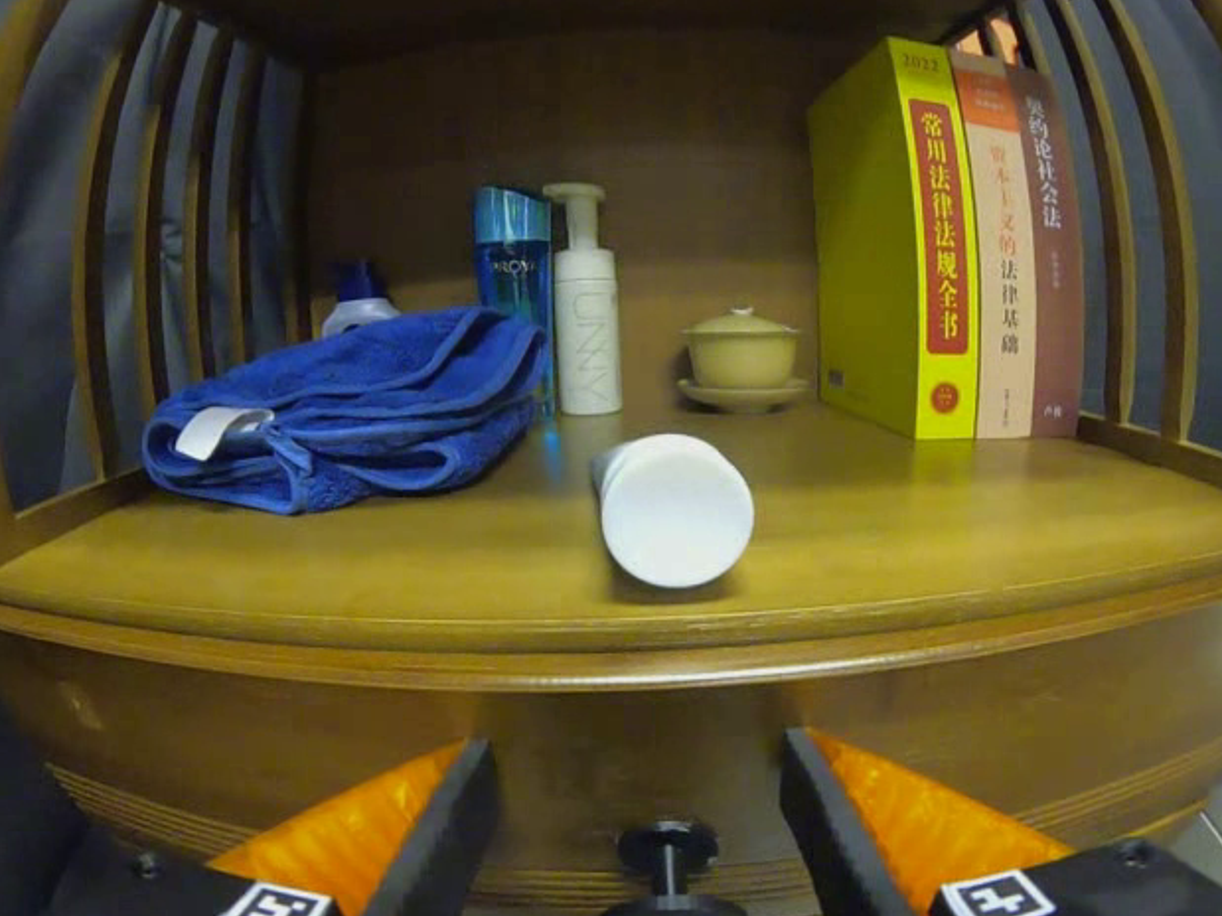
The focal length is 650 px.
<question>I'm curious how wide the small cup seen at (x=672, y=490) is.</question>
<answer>3.7cm.</answer>
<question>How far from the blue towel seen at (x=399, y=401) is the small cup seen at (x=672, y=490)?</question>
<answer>14.9cm.</answer>
